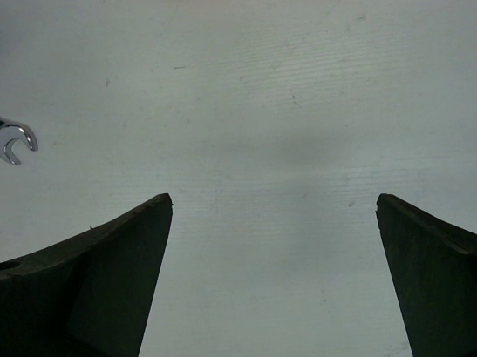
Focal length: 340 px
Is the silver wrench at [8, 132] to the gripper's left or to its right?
Left
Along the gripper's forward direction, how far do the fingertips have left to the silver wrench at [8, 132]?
Approximately 0.126 metres
